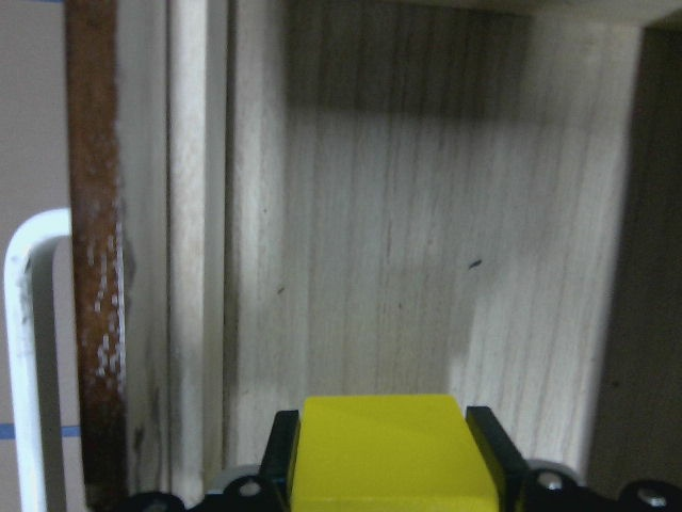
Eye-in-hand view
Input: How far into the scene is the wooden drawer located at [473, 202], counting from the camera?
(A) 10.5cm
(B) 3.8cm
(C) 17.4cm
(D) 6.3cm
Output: C
